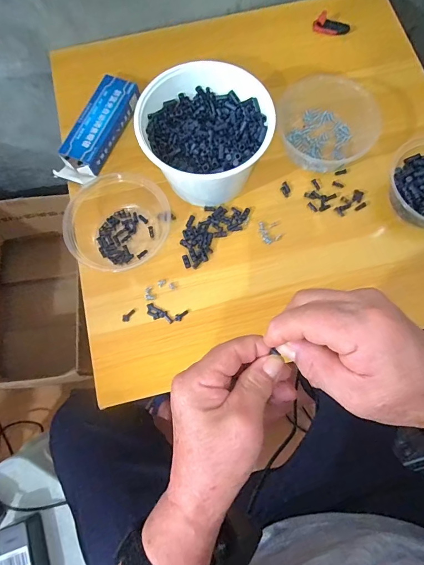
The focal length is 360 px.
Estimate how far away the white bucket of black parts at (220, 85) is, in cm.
48.2
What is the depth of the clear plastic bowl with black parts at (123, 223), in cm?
48.8
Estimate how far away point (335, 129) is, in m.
0.474
